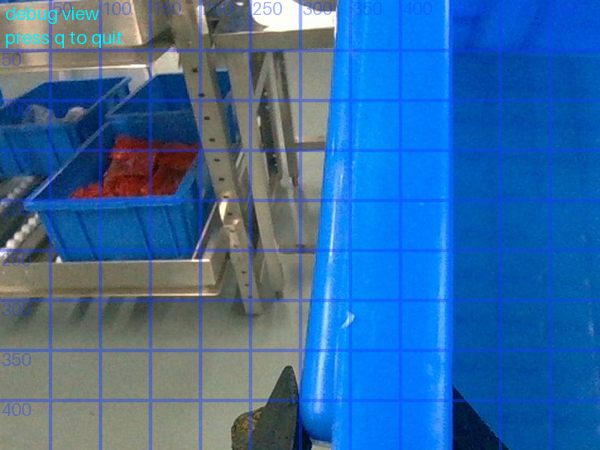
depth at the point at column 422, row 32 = 8.7 cm
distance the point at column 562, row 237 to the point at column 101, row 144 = 135.4 cm
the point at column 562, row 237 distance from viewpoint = 23.7 cm
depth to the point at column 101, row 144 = 140.1 cm
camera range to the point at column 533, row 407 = 20.9 cm
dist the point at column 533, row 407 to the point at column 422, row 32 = 18.2 cm
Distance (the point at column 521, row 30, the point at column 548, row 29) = 1.3 cm
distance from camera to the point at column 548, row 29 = 25.1 cm
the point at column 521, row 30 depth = 25.3 cm
